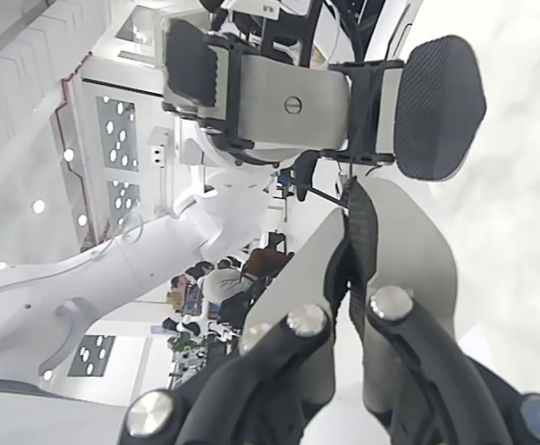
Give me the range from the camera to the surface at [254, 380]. 78mm
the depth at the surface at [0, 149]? 5053mm
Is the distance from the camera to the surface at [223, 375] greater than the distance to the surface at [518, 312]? No
